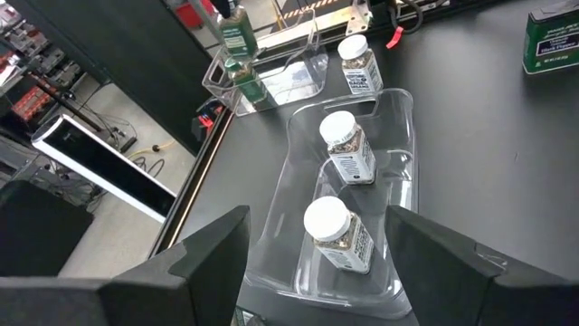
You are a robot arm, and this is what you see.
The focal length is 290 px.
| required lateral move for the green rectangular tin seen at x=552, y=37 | Right |
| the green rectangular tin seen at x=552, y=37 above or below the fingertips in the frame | Above |
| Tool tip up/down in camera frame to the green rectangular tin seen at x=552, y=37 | Up |
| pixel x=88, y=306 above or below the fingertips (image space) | Below |
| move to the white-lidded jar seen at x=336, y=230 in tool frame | Right: 3.2 cm, then down: 9.7 cm, then forward: 14.4 cm |
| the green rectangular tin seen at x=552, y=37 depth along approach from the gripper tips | 29.5 cm |
